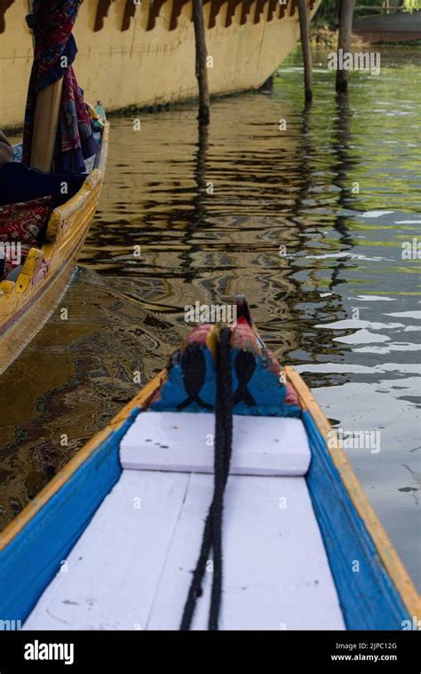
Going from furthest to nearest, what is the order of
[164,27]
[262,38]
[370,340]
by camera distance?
[262,38] > [164,27] > [370,340]

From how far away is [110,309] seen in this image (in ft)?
25.8

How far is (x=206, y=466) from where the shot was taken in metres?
3.68

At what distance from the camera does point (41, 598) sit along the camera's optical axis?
3061mm

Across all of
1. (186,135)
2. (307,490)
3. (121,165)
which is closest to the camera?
(307,490)

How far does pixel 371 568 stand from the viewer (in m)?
2.92

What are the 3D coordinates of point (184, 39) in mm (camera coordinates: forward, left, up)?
(25234, 669, 7606)

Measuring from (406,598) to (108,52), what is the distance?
2009cm

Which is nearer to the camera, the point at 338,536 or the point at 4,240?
the point at 338,536

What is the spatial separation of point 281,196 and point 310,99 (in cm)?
1301

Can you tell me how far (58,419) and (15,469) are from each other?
28.2 inches

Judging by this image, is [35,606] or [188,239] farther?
[188,239]

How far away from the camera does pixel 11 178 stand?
7.62m

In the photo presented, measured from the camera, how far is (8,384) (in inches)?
244

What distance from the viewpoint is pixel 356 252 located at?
32.1 ft

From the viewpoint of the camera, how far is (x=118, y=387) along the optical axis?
6121 mm

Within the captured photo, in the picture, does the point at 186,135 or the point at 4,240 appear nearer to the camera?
the point at 4,240

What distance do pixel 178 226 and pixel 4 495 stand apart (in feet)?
22.3

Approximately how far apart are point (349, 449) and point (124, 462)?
1.79 meters

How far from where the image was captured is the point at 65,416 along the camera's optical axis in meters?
5.66

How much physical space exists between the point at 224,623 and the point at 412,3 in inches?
2315

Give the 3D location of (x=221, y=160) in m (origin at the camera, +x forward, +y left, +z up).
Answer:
(16.03, -0.18, 2.87)

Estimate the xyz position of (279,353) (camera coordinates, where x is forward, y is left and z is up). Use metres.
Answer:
(6.66, -0.46, -0.11)
